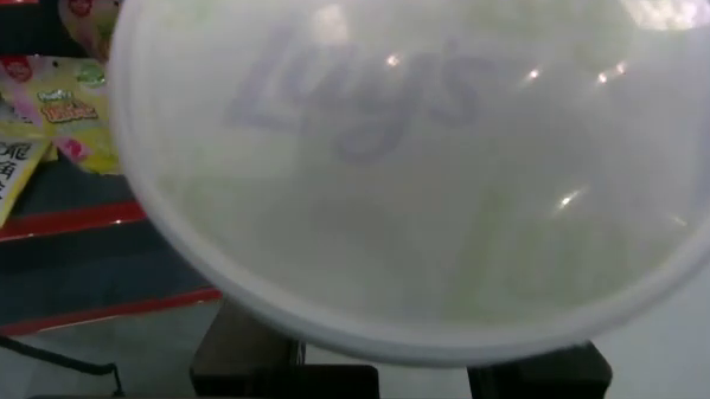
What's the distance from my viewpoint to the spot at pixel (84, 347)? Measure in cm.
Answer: The z-distance from the camera to the spot at pixel (84, 347) is 97.8 centimeters.
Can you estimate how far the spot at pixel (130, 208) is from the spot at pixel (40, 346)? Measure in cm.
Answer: The estimated distance from the spot at pixel (130, 208) to the spot at pixel (40, 346) is 64.5 centimeters.
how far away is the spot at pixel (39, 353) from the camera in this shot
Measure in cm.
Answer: The spot at pixel (39, 353) appears at a camera distance of 93.9 centimeters.
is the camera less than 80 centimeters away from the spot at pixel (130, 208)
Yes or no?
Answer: yes
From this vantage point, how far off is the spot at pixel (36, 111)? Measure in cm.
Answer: Seen from the camera, the spot at pixel (36, 111) lies at a depth of 54.9 centimeters.
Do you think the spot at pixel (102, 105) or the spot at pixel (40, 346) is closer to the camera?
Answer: For the spot at pixel (102, 105) versus the spot at pixel (40, 346), closer to the camera is the spot at pixel (102, 105).
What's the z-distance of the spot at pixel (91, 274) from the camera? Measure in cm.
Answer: From the viewpoint of this photo, the spot at pixel (91, 274) is 93.7 centimeters away.
